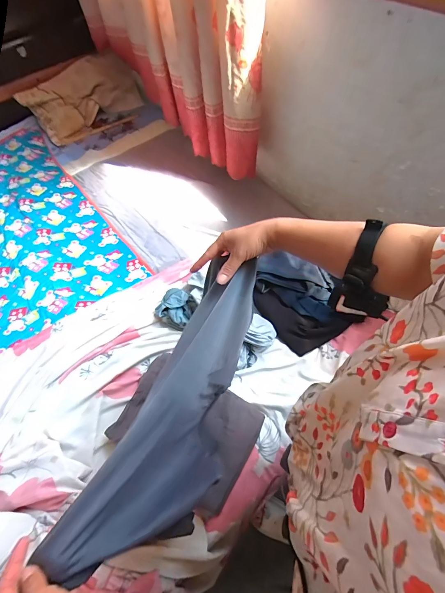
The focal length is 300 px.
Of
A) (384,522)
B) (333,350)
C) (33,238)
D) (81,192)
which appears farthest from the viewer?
(81,192)

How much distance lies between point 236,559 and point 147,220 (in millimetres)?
1226

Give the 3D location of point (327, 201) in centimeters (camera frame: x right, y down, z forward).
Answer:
(37.5, -33.8, 108.5)

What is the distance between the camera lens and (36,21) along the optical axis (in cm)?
132.2

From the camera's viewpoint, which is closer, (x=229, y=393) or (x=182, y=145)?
(x=229, y=393)

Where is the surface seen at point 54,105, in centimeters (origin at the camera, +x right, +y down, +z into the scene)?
(-82.5, -94.2, 149.4)

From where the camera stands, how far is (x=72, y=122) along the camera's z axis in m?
1.488

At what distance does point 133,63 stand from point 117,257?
101.7 centimetres

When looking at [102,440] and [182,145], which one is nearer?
[102,440]

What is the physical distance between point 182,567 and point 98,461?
0.295 meters

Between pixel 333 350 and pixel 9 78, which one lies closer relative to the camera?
pixel 333 350

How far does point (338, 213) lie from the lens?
1057mm

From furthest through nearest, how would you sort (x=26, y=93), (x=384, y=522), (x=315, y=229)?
(x=26, y=93), (x=315, y=229), (x=384, y=522)

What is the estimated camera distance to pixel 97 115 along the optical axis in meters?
1.516

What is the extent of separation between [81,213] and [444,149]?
117.8 cm

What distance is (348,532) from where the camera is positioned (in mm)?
239

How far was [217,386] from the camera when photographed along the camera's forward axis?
628mm

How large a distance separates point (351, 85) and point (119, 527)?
3.311ft

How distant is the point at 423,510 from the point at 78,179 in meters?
1.477

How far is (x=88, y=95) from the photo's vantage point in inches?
58.63

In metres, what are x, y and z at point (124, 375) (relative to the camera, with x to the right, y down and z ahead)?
(-0.273, 0.220, 0.848)

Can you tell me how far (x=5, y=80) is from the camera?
4.662 ft

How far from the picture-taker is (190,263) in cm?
103.2
